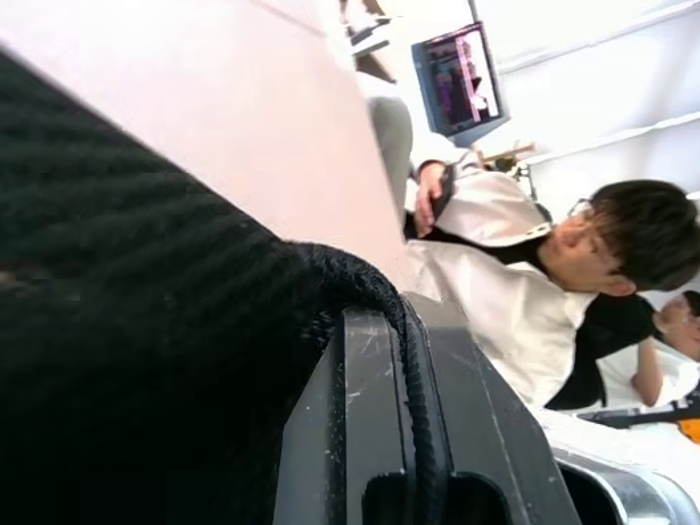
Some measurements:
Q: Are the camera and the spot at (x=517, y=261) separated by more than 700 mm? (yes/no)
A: Yes
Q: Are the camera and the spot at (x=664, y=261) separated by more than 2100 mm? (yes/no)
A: No
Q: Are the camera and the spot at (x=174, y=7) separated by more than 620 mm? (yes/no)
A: No
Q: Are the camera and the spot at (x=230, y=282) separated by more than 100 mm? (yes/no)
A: No
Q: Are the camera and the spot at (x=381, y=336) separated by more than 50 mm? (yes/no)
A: Yes
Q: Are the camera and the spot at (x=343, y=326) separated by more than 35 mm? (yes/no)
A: Yes
